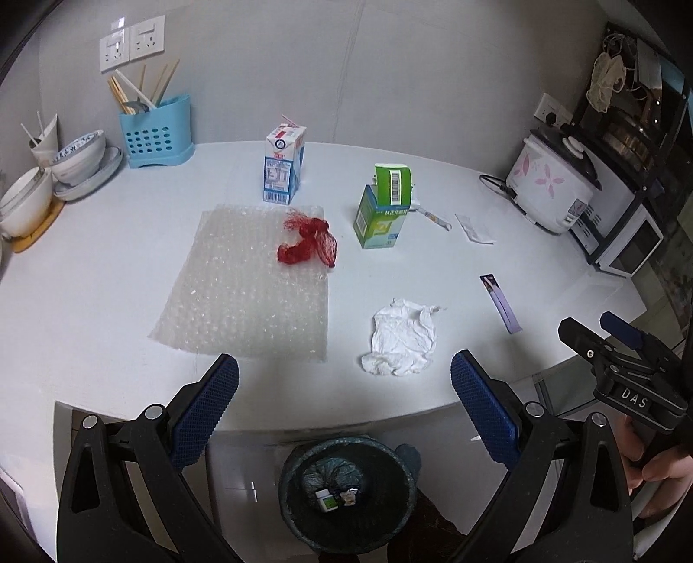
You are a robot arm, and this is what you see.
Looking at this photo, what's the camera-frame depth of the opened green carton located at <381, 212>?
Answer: 30cm.
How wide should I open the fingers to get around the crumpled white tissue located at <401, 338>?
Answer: 7cm.
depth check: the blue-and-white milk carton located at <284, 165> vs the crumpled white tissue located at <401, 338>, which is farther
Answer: The blue-and-white milk carton.
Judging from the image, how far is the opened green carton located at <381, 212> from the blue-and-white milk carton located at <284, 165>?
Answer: 15cm.
